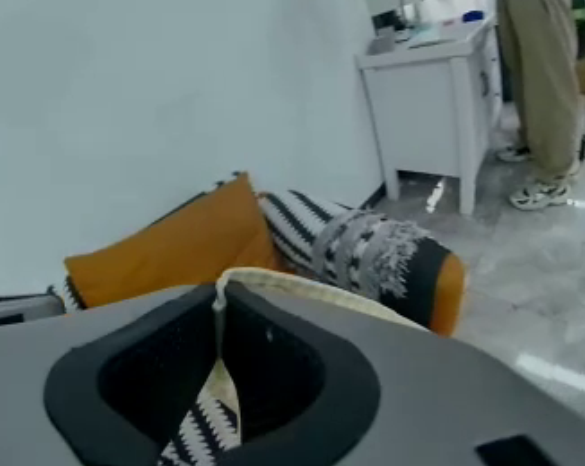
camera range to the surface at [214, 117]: 76 cm.
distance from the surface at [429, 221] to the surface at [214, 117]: 113 cm.
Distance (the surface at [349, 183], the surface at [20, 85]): 133 cm.
